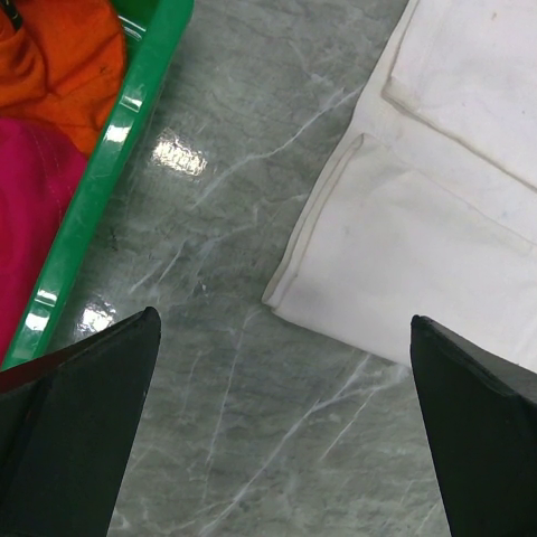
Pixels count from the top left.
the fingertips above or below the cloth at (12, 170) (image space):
below
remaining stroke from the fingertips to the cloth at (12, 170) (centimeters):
5.9
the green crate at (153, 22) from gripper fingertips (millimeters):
123
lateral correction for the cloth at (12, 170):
left
